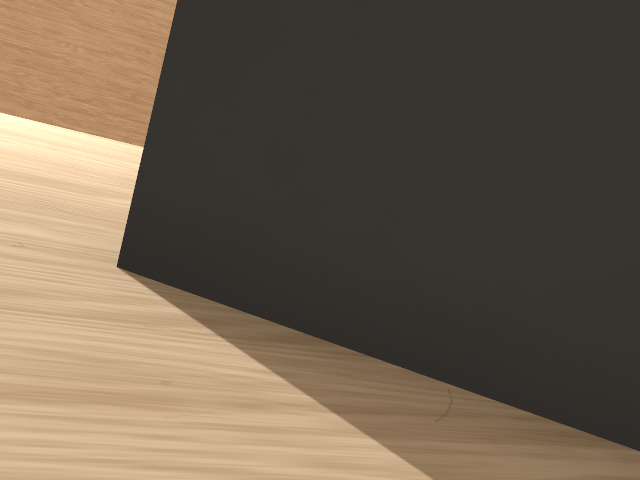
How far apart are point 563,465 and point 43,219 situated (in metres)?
0.214

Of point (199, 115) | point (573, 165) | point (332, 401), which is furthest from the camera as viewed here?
point (199, 115)

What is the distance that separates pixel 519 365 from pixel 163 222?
129 mm

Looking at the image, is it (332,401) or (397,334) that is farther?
(397,334)

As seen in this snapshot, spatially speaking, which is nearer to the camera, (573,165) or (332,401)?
(332,401)

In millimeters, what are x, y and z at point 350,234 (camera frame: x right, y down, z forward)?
(10, -2, 204)

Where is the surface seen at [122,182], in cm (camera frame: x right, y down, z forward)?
(-12.4, -3.6, 38.8)

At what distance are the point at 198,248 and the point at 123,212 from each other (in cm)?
11.1

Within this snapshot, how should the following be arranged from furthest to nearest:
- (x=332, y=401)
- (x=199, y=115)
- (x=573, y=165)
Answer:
(x=199, y=115), (x=573, y=165), (x=332, y=401)

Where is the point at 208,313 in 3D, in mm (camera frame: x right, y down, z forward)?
(-37, 24, 204)

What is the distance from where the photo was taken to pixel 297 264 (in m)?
0.209

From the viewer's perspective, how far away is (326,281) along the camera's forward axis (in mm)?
207

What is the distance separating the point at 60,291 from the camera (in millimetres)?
186

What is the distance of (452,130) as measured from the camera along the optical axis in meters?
0.193

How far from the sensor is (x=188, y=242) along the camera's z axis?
216 millimetres

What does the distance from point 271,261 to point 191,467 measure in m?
0.099

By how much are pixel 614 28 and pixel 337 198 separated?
0.316ft

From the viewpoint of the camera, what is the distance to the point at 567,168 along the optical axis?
0.187 m

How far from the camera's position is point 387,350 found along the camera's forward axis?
20.6 cm

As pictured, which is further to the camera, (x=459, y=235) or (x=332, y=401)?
(x=459, y=235)

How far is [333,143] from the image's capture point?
7.92 inches

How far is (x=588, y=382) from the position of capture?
193 mm

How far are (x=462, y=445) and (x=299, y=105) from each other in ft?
0.377
